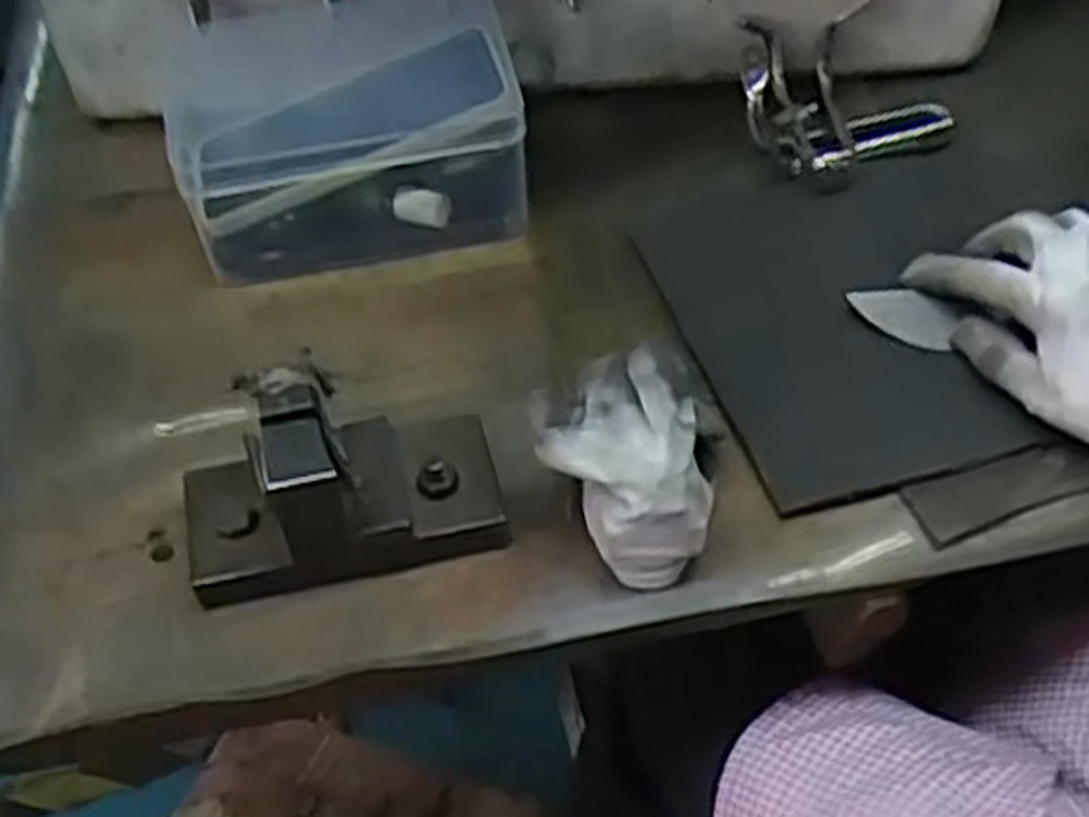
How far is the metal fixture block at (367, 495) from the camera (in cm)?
49.6
